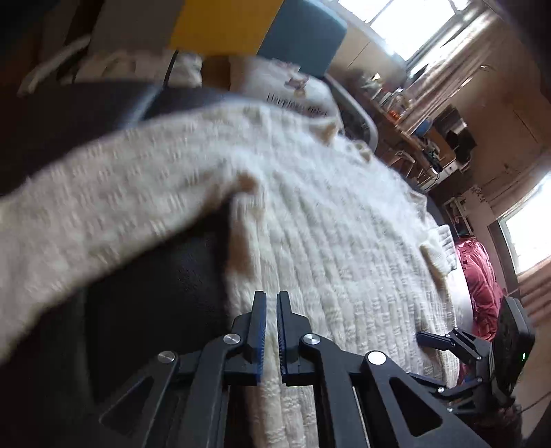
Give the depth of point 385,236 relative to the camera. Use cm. 23 cm
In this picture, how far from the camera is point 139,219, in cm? 11 cm
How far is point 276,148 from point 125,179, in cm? 15 cm
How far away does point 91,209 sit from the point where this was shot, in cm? 9 cm
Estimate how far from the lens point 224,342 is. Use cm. 7 cm
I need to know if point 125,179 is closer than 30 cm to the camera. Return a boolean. true
